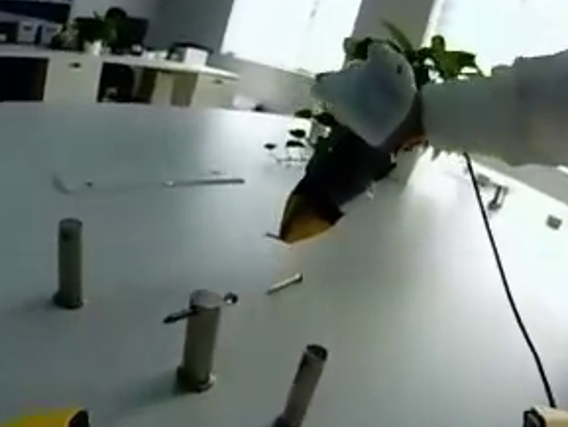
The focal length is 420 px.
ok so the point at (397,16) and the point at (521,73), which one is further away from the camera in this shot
The point at (397,16)
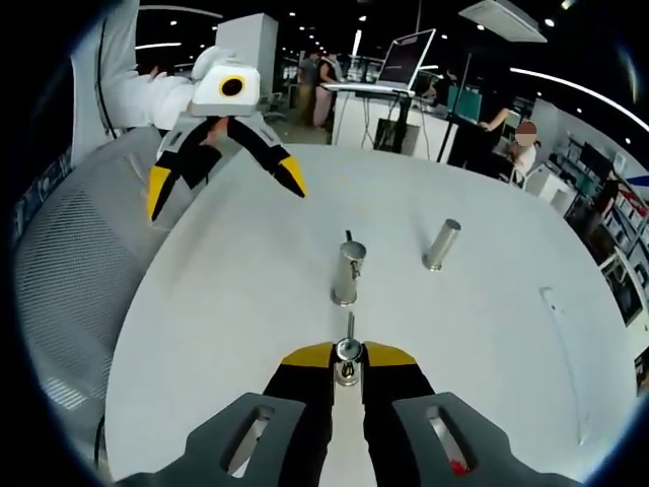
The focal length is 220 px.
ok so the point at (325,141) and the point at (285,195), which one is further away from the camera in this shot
The point at (325,141)
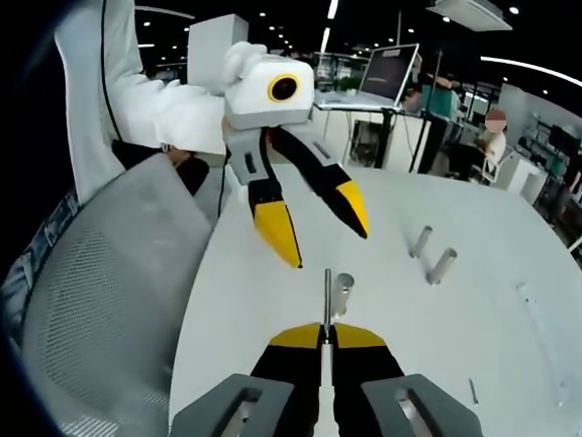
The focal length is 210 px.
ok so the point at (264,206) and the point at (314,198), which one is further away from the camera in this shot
The point at (314,198)
